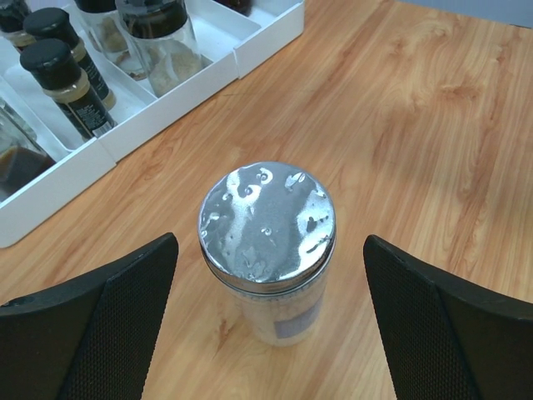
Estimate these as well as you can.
Is the black-capped bottle at (47,58) to the gripper's left or to its right? My answer: left.
Need depth of the jar at (267,216) from the camera. I need it in centimeters. No need to be exact. About 13 cm.
The black-capped bottle at (47,58) — how far ahead of the fingertips along the approach axis? I need it in centimeters. No need to be exact. Looks like 18 cm.
